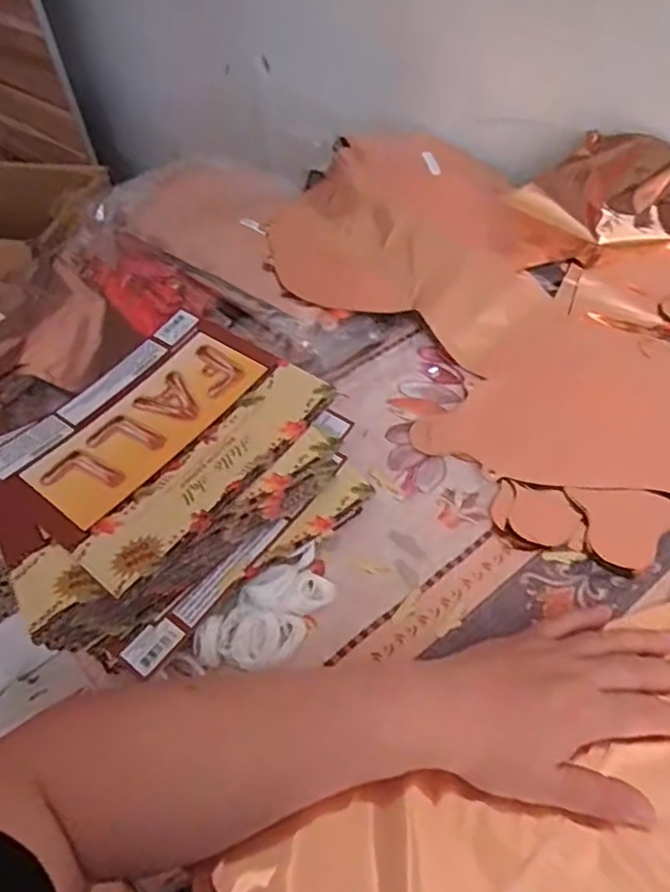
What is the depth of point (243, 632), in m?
0.361
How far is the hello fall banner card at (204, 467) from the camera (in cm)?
40.1
